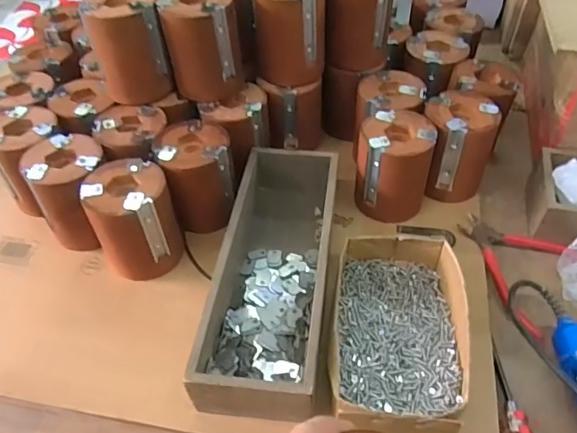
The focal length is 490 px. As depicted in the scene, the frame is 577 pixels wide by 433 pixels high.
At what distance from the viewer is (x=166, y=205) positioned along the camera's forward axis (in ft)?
1.578

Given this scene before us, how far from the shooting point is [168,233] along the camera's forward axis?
0.500 metres

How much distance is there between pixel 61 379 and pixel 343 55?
45.2cm

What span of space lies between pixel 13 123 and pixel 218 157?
0.235 m

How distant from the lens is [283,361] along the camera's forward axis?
42.0 cm

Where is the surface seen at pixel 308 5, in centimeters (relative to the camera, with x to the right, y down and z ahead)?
(2.1, -21.9, 51.7)

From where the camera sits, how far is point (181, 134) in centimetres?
52.4

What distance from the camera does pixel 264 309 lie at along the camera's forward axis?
466mm

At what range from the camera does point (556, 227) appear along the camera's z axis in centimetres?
50.5

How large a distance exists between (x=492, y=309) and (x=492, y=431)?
12.4 centimetres

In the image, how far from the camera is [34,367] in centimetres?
45.3

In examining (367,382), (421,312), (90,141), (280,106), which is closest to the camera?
(367,382)

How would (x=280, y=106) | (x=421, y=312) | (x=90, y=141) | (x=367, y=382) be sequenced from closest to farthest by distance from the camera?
(x=367, y=382)
(x=421, y=312)
(x=90, y=141)
(x=280, y=106)

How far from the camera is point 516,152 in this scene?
646mm

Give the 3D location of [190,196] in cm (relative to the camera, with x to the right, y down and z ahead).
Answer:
(-10.1, -2.1, 51.3)

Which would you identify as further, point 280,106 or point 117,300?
point 280,106

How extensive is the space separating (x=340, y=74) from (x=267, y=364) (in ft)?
1.164

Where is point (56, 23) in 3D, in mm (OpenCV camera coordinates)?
(-317, -263, 683)

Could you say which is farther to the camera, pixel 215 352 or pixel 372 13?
pixel 372 13

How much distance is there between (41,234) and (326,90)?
376 mm

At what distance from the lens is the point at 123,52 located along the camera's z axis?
0.523m

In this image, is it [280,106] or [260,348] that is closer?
[260,348]

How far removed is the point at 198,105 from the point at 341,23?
185 mm
